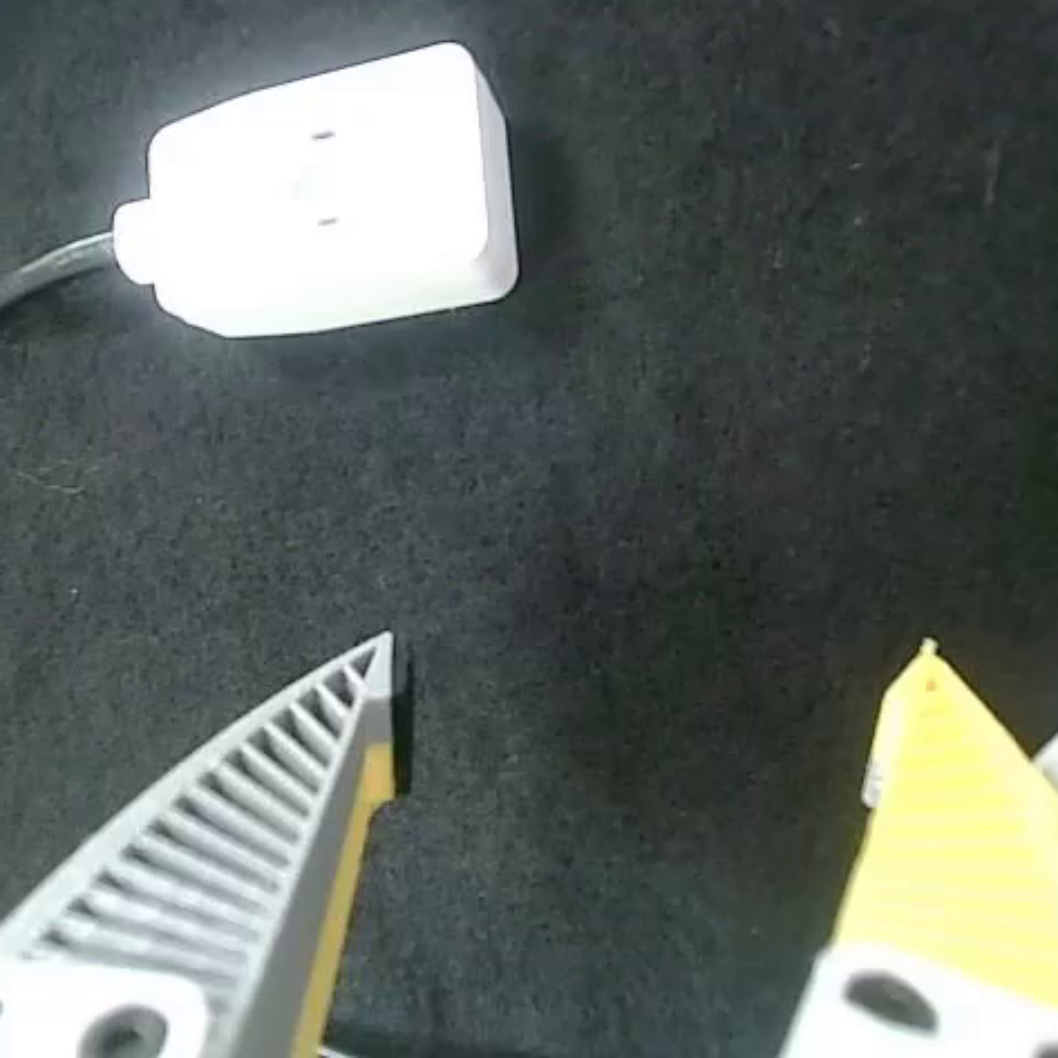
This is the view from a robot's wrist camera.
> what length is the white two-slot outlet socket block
I'd say 5.1cm.
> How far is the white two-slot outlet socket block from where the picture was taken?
The white two-slot outlet socket block sits about 11.7cm away.
